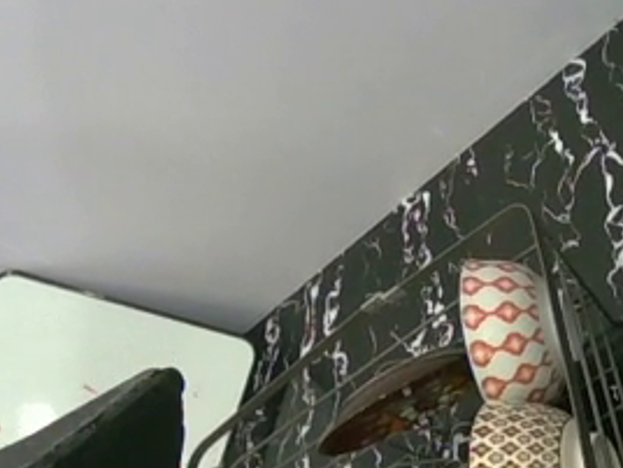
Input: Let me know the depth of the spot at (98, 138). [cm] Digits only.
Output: 90.9
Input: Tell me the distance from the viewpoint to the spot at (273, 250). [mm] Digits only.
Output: 1021
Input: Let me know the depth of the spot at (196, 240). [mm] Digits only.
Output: 1010
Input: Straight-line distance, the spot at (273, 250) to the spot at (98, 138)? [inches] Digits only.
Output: 8.8
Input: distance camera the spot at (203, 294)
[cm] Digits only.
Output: 107.3
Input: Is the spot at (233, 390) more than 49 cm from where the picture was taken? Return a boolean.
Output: True
